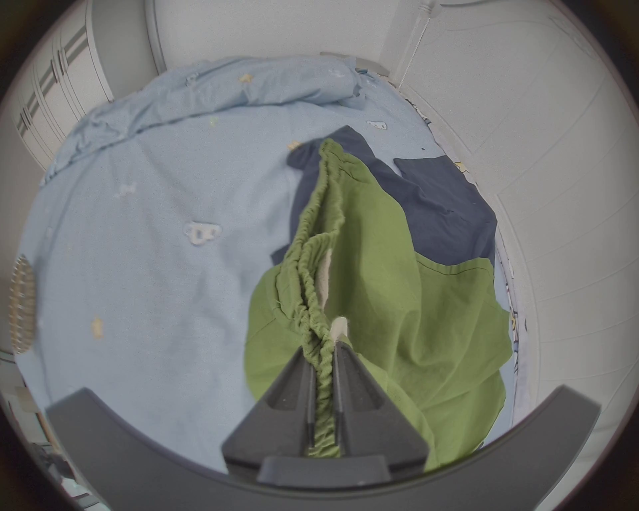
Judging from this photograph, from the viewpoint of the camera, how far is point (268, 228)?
0.209 meters

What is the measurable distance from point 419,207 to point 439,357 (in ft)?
0.715

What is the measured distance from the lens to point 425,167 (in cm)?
30.2

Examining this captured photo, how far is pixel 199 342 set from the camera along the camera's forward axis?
0.153 m

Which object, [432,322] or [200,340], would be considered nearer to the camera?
[200,340]

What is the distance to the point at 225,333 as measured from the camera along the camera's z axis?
16.2 centimetres

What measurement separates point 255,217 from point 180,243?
105 millimetres

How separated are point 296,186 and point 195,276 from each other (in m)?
0.176

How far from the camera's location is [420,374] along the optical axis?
156 mm

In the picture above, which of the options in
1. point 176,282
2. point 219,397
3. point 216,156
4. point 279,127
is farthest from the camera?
point 279,127

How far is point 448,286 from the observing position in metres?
0.197

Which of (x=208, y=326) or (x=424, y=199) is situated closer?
(x=208, y=326)

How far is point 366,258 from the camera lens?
0.475ft

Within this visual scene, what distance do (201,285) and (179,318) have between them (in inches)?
1.86

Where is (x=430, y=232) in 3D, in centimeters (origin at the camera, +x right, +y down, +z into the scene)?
(17.5, -3.6, 24.0)

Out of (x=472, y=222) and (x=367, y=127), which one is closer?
(x=472, y=222)

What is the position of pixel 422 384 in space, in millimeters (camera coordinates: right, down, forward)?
(119, 147, 151)

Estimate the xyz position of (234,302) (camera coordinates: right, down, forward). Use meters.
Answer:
(-0.092, 0.051, 0.175)

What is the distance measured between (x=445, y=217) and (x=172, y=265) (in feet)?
1.378

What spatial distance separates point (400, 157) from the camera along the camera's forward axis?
30.2 cm

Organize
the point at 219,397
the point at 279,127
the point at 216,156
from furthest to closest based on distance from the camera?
the point at 279,127 → the point at 216,156 → the point at 219,397

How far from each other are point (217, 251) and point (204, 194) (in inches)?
3.84

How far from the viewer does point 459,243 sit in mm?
247
